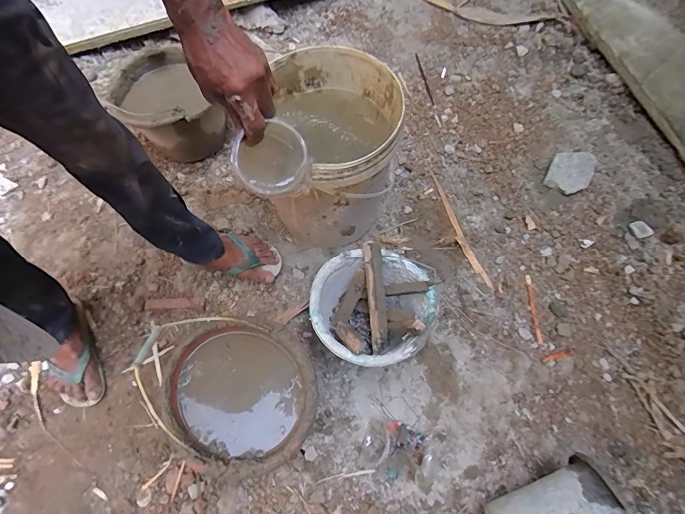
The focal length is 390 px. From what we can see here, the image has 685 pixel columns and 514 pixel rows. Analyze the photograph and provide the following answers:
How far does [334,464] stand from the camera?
865 millimetres

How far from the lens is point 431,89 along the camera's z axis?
50.80 inches

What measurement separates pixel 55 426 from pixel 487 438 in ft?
3.242

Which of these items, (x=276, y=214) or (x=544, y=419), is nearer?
(x=544, y=419)

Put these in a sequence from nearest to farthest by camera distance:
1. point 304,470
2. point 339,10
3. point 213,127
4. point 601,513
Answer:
point 601,513 < point 304,470 < point 213,127 < point 339,10

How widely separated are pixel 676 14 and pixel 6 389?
2164 millimetres

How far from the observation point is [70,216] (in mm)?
1046

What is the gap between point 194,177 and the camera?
1.129 metres

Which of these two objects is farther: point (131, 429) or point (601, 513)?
point (131, 429)

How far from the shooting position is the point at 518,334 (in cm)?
98.0

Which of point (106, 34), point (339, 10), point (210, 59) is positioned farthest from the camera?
point (339, 10)

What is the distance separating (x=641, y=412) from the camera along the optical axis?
0.946 m

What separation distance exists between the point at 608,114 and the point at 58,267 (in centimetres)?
166.9

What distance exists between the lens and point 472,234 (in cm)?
108.7

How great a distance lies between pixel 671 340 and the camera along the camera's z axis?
102.4 centimetres

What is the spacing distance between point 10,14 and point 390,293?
747mm

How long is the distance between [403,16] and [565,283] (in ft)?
3.314

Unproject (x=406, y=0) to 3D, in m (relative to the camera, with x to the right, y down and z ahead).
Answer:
(0.217, -0.890, 1.383)

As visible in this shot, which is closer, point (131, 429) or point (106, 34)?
point (131, 429)

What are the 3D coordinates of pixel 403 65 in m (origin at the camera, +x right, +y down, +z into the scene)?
(0.194, -0.627, 1.303)

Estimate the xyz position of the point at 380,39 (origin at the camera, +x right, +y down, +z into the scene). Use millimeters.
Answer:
(123, -732, 1337)

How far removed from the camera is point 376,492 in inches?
33.33

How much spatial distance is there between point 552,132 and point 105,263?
135.0 centimetres
